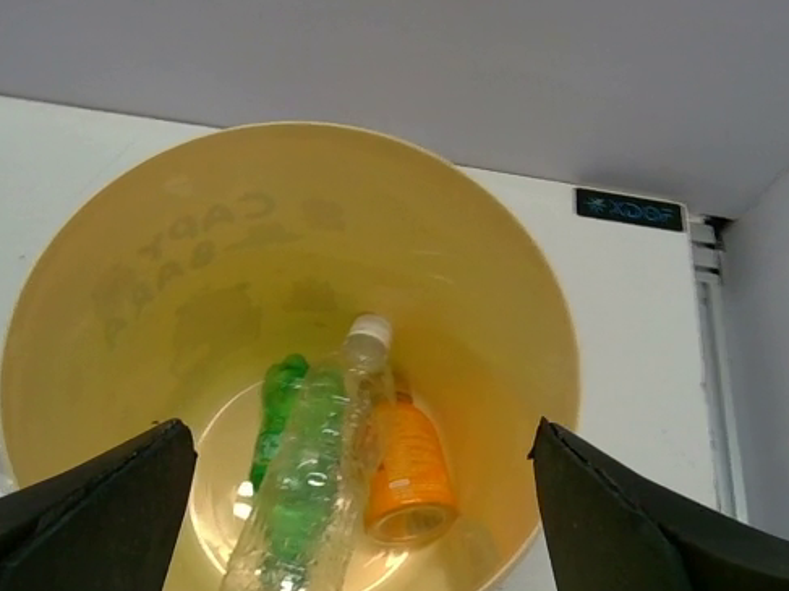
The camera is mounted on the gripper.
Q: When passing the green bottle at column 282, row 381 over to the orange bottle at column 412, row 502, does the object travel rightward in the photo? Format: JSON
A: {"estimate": "yes"}
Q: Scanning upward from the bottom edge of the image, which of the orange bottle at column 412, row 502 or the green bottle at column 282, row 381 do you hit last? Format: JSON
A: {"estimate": "the green bottle"}
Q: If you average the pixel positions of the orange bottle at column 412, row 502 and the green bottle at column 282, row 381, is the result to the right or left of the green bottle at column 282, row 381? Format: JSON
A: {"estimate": "right"}
